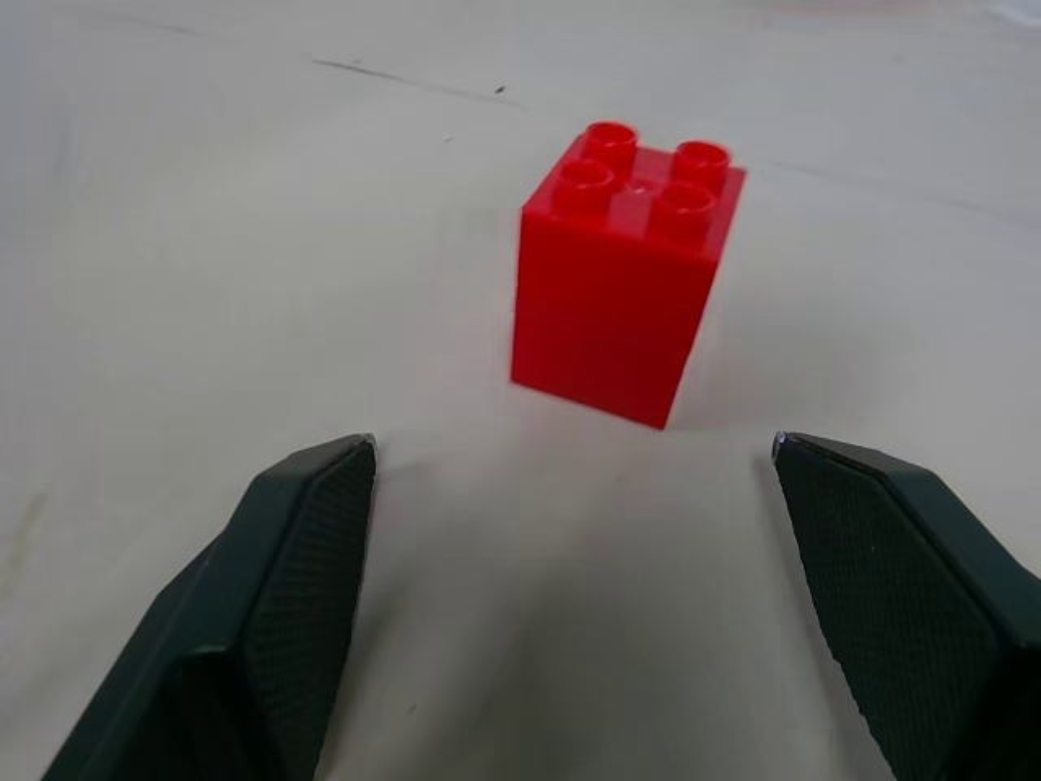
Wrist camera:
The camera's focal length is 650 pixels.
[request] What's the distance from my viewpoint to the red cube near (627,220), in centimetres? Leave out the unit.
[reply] 9.5
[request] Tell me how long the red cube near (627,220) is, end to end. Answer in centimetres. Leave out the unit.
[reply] 4.4
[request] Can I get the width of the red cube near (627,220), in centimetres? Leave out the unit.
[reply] 3.0
